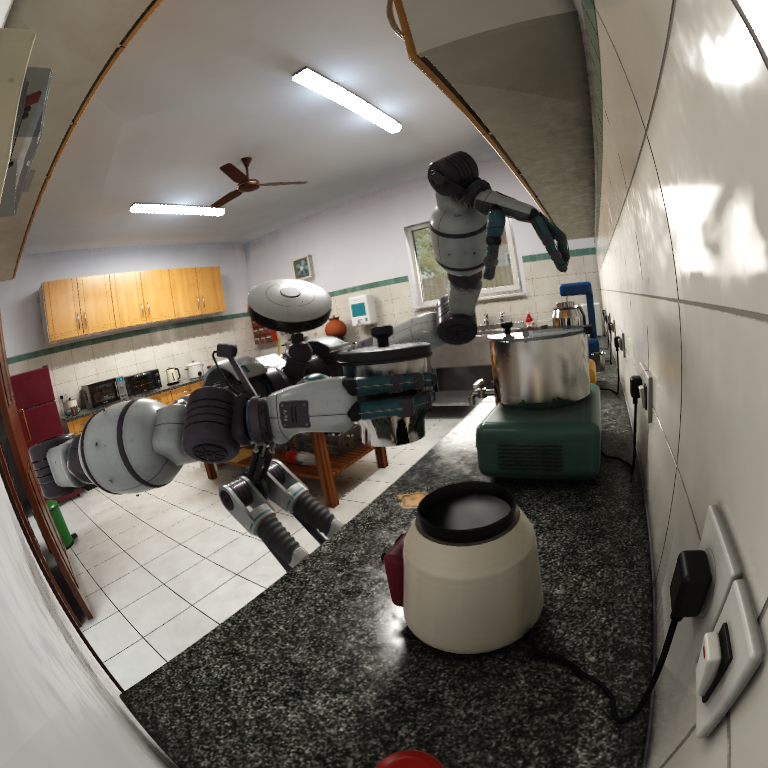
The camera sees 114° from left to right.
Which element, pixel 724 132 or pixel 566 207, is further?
pixel 566 207

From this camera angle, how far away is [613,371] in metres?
1.618

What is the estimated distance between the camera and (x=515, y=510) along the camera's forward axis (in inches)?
15.65

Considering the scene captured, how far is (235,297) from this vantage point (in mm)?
5926

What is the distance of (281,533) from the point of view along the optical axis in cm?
118.6

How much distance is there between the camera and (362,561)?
0.616m

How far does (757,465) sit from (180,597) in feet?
7.546

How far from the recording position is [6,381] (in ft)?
4.562

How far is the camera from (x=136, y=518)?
2655 millimetres

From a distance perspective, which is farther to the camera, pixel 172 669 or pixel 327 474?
pixel 327 474

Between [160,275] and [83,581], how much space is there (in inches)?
156.85

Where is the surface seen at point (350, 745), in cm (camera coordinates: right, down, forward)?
(-3.4, 36.8, 27.0)

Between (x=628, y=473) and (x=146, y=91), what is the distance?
283.1 centimetres

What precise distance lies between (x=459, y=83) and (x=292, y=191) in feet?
12.981

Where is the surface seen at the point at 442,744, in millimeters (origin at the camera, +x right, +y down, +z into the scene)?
(58, 355, 260)

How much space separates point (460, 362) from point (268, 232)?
3.812 metres

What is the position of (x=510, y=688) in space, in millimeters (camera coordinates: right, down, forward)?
(138, 332, 314)

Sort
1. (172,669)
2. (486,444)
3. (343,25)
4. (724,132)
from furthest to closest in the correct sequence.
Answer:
1. (343,25)
2. (486,444)
3. (172,669)
4. (724,132)

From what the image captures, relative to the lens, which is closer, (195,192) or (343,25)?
(343,25)

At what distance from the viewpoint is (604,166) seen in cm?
81.1

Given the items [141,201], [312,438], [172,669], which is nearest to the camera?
[172,669]

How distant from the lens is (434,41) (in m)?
0.486

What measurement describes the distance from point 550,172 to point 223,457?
1.459 metres
